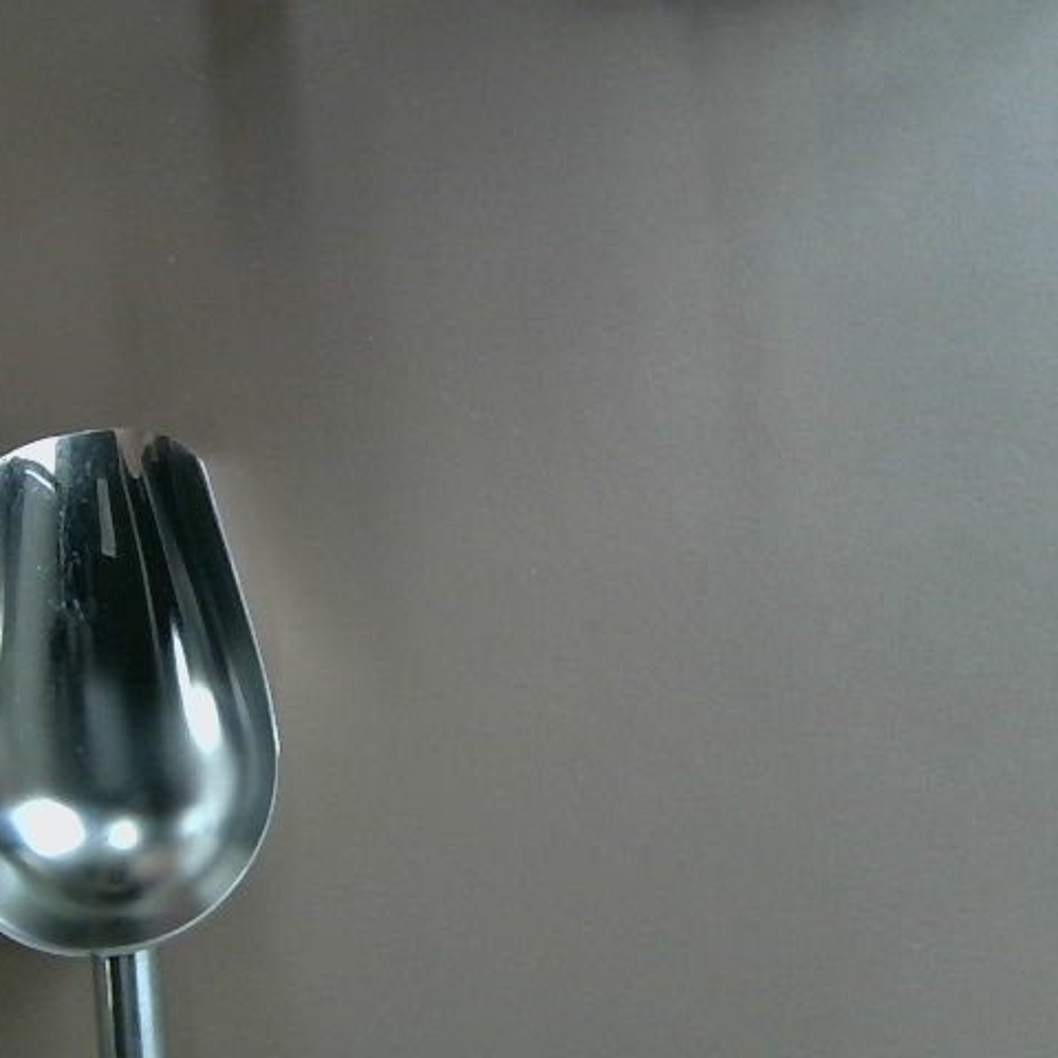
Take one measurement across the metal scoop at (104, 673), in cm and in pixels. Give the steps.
Real span ≈ 15.3 cm
Edges: (92, 959), (116, 430)
Apparent span = √((116 - 92)² + (959 - 430)²) = 530 px
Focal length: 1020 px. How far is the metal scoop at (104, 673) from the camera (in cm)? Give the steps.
Depth = focal length × real span / apparent span = 1020 × 15.3 / 530 = 29.4 cm
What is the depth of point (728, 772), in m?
0.330
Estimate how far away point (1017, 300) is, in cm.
32.7
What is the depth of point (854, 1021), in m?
0.335
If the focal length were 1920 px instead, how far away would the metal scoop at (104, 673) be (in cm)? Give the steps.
Depth = focal length × real span / apparent span = 1920 × 15.3 / 530 = 55.4 cm
